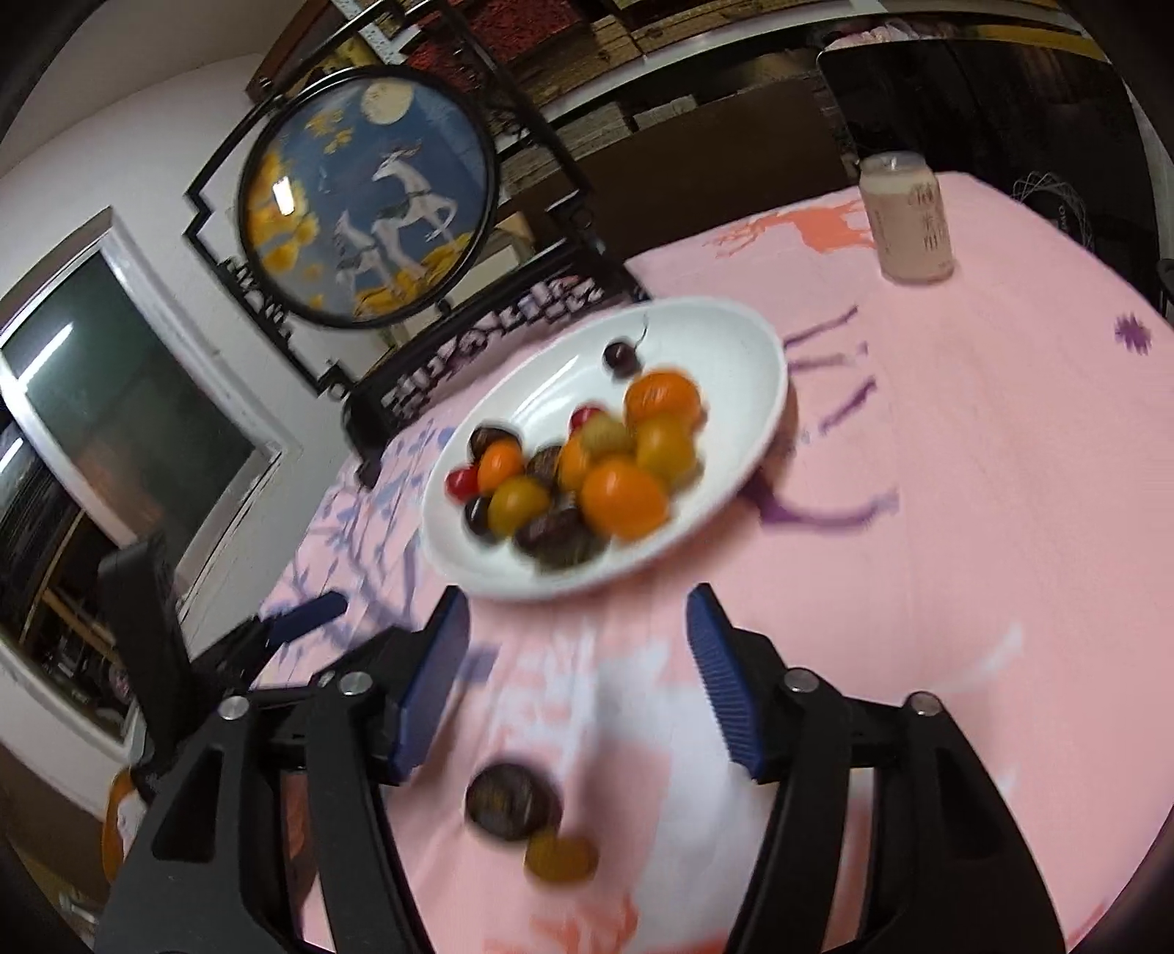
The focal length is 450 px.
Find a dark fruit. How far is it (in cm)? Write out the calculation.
Location: (486, 435)
Edges: (469, 448), (512, 431)
Size in the image = √((512 − 469)² + (448 − 431)²) = 46 px
True size ≈ 3.2 cm
Depth = focal length × true size / size in the image = 450 × 3.2 / 46 = 31.3 cm
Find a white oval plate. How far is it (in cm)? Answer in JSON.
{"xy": [719, 343], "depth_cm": 28.3}
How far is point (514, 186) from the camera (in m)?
1.046
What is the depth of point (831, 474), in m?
0.191
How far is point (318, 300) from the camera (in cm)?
41.7
